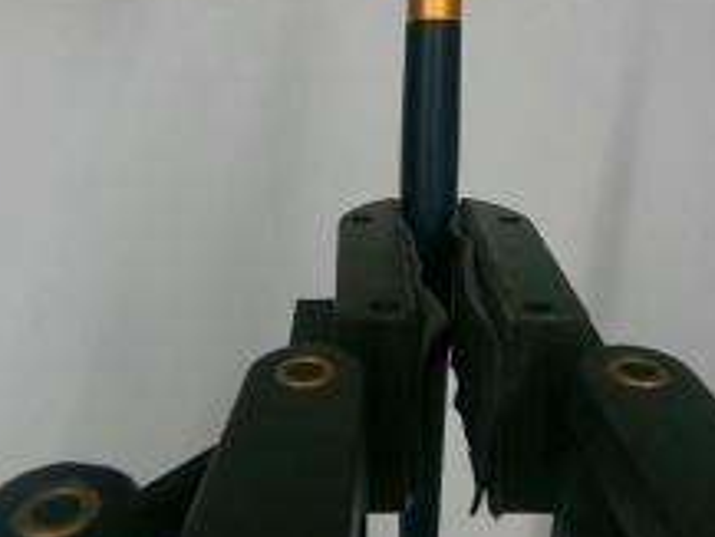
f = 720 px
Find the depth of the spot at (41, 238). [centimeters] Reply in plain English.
The spot at (41, 238) has a depth from the camera of 21.7 centimeters.
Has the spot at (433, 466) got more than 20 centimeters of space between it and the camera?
no
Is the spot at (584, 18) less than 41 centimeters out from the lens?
yes
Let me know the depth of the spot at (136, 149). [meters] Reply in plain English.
In camera coordinates, the spot at (136, 149) has a depth of 0.226 meters.
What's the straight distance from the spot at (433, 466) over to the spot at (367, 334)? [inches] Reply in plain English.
In the real scene, the spot at (433, 466) and the spot at (367, 334) are separated by 1.4 inches, point to point.
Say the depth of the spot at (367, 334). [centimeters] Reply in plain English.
The depth of the spot at (367, 334) is 8.0 centimeters.
